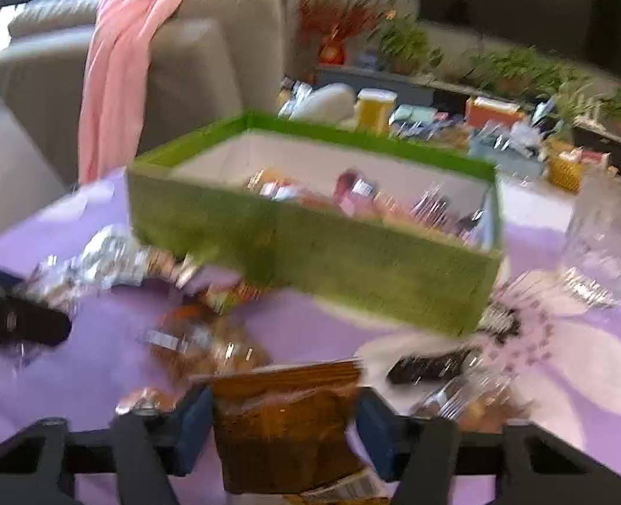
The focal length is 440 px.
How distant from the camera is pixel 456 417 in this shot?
7.36 inches

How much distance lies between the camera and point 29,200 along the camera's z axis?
1.195 metres

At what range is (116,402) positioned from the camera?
0.203 meters

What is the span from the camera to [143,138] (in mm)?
675

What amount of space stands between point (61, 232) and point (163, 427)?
33.0 centimetres

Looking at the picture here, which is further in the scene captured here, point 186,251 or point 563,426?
point 186,251

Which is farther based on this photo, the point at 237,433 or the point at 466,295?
the point at 466,295

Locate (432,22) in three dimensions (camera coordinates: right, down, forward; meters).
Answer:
(0.713, -1.332, 2.201)

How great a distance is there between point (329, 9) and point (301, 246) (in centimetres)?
244.4

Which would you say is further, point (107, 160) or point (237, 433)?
point (107, 160)

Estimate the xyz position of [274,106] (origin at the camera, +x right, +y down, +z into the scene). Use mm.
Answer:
(-62, -266, 763)

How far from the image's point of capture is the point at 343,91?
110.8 centimetres

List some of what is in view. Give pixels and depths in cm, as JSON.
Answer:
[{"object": "brown packet", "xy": [284, 436], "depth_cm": 12.5}]

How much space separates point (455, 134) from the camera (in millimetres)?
1056

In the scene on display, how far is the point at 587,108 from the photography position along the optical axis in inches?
81.24

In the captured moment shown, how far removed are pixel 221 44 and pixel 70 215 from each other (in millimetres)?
357

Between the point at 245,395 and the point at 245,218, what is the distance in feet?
0.585

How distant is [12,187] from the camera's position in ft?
3.644
